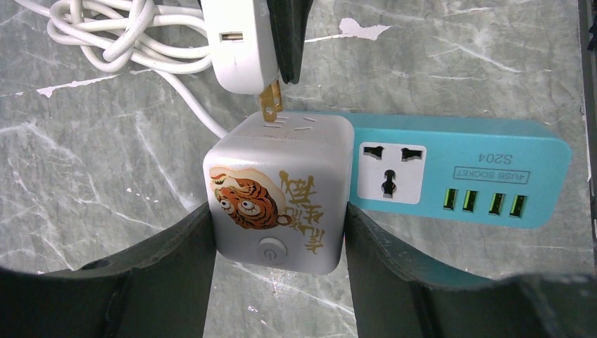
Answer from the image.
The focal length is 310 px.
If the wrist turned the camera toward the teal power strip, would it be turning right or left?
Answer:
Right
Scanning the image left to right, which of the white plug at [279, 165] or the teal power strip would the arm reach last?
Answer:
The teal power strip
